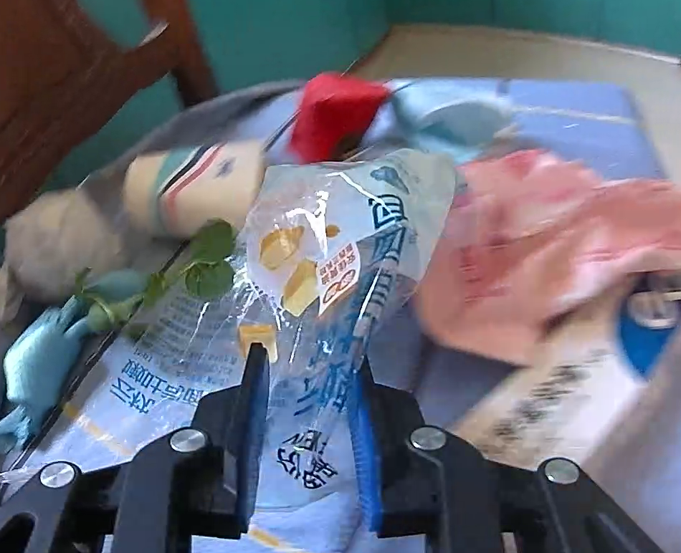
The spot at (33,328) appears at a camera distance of 20.4 cm.
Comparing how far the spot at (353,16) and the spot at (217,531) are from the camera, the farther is the spot at (353,16).
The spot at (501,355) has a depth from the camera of 15.1 cm.
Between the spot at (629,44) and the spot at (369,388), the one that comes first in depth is the spot at (369,388).
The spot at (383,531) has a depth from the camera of 6.8 cm.
